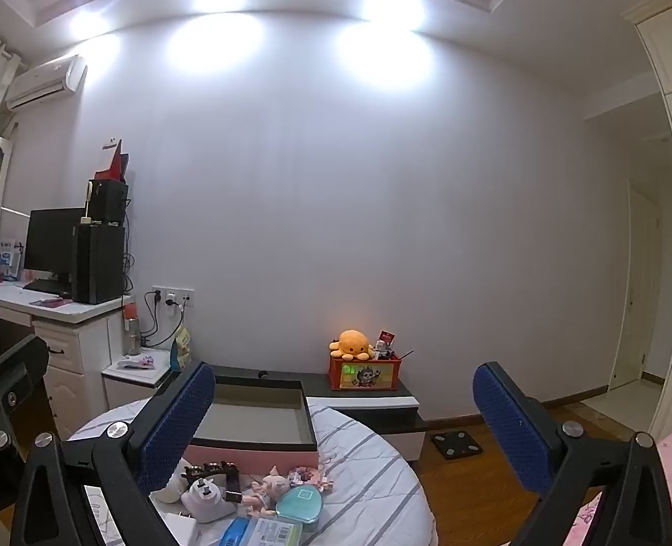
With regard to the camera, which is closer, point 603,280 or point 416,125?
point 416,125

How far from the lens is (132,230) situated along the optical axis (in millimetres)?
1397

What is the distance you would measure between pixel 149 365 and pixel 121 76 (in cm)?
174.8

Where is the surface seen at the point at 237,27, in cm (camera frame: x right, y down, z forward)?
(-61.3, -150.4, 138.6)

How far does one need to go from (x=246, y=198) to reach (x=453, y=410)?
1.731 metres

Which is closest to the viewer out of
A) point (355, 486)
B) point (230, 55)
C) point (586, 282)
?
point (355, 486)

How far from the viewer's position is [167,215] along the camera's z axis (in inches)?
55.97

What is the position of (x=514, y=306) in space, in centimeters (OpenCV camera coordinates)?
(113.7, 20.9, 173.5)

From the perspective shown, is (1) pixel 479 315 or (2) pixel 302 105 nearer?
(2) pixel 302 105

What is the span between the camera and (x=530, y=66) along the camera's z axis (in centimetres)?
157.1

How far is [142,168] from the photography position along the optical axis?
4.538ft

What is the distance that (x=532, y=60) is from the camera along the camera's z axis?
149.2cm

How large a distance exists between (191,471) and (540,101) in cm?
269.7

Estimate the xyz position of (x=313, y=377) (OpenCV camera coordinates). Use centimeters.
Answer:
(-11.5, 53.3, 151.2)

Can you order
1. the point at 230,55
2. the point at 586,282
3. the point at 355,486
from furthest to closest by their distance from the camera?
the point at 586,282, the point at 230,55, the point at 355,486

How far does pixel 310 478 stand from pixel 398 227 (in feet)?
4.576

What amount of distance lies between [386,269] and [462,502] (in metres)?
1.225

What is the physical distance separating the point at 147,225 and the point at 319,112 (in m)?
1.092

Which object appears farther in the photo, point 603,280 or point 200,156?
point 603,280

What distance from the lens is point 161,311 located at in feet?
4.694

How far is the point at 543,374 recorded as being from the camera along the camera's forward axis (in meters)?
1.816

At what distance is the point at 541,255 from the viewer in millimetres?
1747

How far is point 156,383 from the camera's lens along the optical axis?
3.632ft
